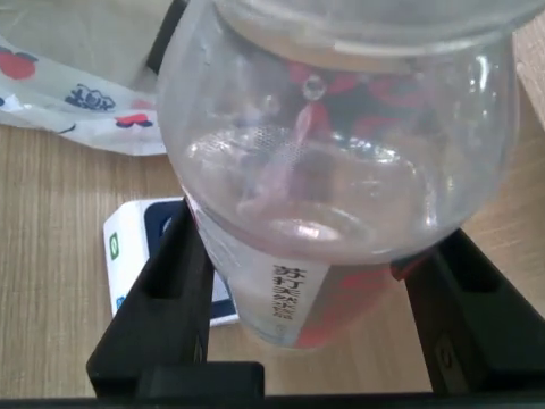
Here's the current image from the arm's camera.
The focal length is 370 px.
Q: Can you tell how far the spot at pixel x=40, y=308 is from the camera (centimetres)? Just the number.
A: 24.7
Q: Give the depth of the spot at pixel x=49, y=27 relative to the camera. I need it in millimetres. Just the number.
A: 320
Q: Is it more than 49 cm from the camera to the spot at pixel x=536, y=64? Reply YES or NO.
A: NO.
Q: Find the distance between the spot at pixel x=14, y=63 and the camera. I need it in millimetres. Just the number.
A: 289
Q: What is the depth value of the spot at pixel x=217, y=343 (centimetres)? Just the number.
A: 30.4
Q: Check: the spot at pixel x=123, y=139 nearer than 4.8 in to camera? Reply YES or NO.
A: NO.
